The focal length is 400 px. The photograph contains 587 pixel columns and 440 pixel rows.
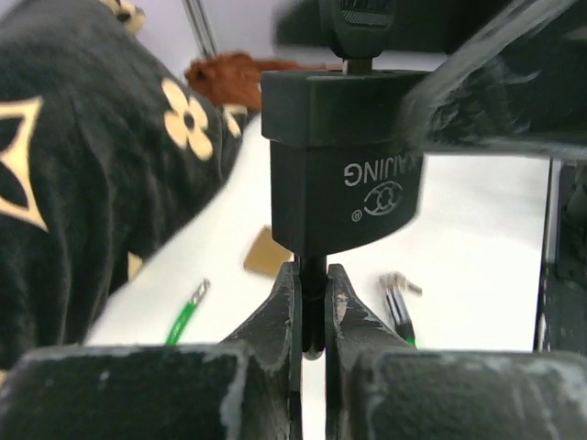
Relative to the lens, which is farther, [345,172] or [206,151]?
[206,151]

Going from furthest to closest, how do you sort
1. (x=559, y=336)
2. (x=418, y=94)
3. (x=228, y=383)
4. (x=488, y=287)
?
(x=488, y=287)
(x=559, y=336)
(x=418, y=94)
(x=228, y=383)

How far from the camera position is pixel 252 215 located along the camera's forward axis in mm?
579

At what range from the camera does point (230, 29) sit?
868 mm

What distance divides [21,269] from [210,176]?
259 millimetres

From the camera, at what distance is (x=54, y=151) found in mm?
431

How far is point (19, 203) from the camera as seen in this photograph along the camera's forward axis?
408 mm

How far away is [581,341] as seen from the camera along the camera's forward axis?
39.9 centimetres

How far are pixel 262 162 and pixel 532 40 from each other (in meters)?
0.590

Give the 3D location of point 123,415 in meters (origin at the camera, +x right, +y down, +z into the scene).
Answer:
(-0.013, 0.016, 0.032)

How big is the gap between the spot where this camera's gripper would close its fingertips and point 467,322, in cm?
35.6

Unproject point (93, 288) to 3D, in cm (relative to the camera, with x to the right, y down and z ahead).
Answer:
(-23.4, 8.0, 48.0)

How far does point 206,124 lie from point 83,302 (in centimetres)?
29.4

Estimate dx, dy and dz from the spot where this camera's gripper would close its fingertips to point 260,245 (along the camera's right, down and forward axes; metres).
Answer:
(-0.051, 0.014, 0.380)

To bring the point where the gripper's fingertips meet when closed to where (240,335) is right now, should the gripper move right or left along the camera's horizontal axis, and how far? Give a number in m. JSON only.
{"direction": "left", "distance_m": 0.020}

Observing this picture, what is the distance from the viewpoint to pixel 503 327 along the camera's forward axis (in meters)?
0.424

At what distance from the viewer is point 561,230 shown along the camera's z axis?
0.476 metres

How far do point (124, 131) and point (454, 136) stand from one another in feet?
1.573

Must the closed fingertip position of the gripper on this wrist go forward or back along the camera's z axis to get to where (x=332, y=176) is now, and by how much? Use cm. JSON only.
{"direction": "back", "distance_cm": 5.0}

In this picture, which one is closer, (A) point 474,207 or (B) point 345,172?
(B) point 345,172

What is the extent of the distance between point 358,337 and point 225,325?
0.424 m

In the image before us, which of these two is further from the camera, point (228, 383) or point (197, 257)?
point (197, 257)

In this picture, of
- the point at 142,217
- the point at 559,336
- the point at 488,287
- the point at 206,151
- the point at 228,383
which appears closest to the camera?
the point at 228,383

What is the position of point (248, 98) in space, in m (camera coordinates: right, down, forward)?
(-0.078, -0.212, 0.699)

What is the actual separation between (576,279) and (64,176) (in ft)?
1.914

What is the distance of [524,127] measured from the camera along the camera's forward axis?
0.246ft

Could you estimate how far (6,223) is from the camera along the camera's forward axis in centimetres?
39.9
